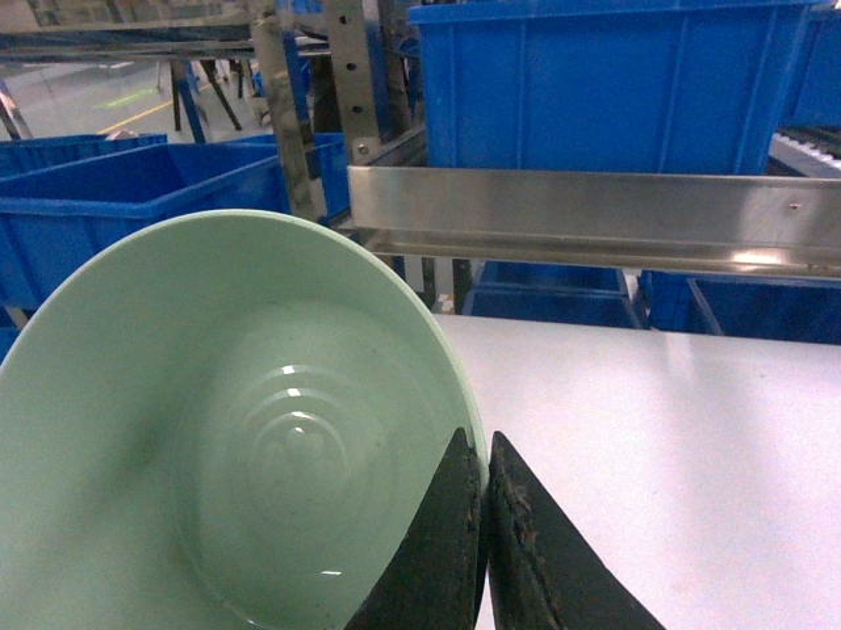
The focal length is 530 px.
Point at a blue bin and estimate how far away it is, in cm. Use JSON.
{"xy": [21, 156], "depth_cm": 119.4}
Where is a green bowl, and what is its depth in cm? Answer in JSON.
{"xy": [234, 400], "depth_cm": 15.2}
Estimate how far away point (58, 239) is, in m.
0.70
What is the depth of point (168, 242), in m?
0.12
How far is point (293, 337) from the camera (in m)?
0.15
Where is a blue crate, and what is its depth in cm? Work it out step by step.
Position in the image: (649, 85)
Endpoints: (425, 87), (787, 87)
Apparent size = 787 − 425 = 362 px
Actual size ≈ 32.5 cm
Distance = focal length × actual size / apparent size = 530 × 32.5 / 362 = 47.6 cm
